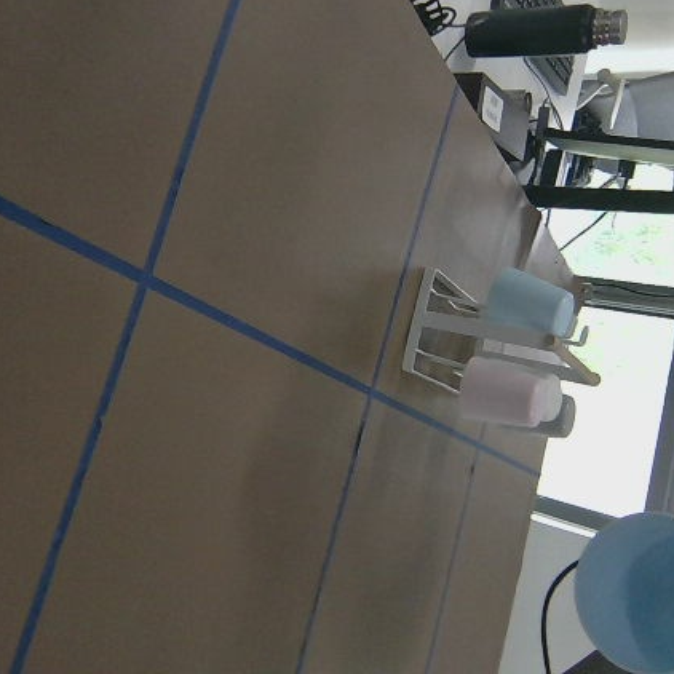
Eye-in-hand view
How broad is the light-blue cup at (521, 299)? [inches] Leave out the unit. 2.4
